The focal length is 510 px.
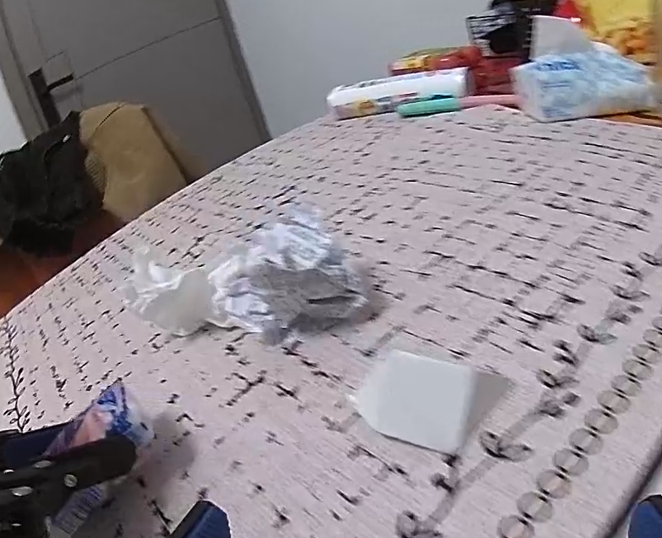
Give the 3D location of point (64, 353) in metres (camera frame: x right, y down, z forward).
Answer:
(-0.231, 0.060, 0.389)

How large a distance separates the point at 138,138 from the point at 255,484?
78.3 centimetres

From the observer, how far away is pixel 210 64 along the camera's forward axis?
188.6cm

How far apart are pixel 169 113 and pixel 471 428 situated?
191.0 centimetres

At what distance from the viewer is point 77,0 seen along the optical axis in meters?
1.468

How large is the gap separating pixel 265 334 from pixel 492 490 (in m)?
0.164

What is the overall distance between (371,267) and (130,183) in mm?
636

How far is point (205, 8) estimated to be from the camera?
5.879 ft

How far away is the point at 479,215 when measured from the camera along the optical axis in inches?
13.60

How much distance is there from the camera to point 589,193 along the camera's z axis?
332mm

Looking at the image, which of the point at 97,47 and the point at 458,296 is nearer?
the point at 458,296

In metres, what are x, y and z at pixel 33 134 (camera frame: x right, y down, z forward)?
(-1.055, -0.506, 1.519)

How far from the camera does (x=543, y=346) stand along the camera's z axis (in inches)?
8.63

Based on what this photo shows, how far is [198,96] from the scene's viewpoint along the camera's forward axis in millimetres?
1894

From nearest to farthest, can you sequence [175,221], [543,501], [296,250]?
[543,501] → [296,250] → [175,221]

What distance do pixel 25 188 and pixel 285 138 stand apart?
49.6 cm

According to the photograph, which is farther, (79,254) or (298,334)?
(79,254)

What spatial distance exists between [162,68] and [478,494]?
1956 millimetres

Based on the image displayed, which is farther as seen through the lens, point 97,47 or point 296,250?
point 97,47

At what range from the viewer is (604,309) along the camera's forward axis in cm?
22.6

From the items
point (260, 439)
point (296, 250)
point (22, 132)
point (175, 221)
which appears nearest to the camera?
point (260, 439)

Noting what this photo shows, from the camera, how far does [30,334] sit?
1.510 feet

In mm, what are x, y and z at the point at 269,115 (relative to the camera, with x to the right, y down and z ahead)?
(-263, -628, 2008)
